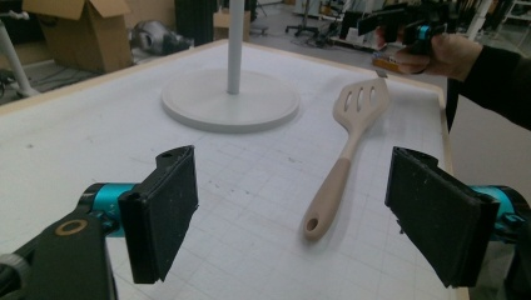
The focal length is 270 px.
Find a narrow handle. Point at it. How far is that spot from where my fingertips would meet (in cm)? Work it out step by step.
Where the fingertips would meet: pixel (288, 167), depth ≈ 11.4 cm
Narrow handle: pixel (323, 208), depth ≈ 22.6 cm
Forward = object depth - fingertip depth = 22.6 - 11.4 = 11.2 cm
Right of the fingertips ≈ 3.9 cm
Down from the fingertips ≈ 4.1 cm
Straight-line distance = √(forward² + right² + down²) = √(11.2² + 3.9² + 4.1²) = 12.5 cm
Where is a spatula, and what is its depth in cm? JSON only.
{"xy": [362, 103], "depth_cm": 39.5}
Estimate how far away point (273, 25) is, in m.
4.05
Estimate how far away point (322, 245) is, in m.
0.22
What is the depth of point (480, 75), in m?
0.42
